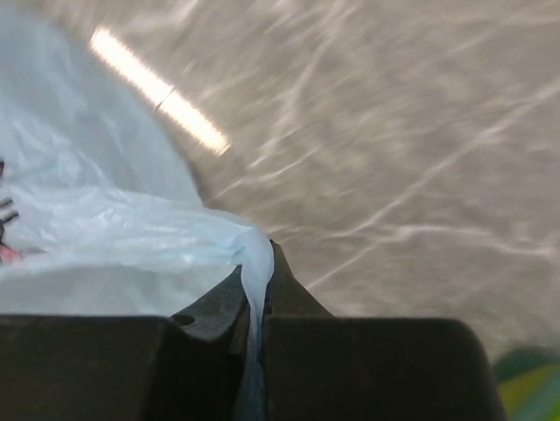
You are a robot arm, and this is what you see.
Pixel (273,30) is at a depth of 0.31 m.
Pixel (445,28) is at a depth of 0.32 m.
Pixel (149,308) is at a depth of 0.30 m.
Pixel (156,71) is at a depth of 0.30 m.
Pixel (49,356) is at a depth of 0.03 m.
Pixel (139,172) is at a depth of 0.30 m.
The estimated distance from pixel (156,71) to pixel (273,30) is 0.10 m.
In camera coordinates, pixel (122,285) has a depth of 0.30 m.
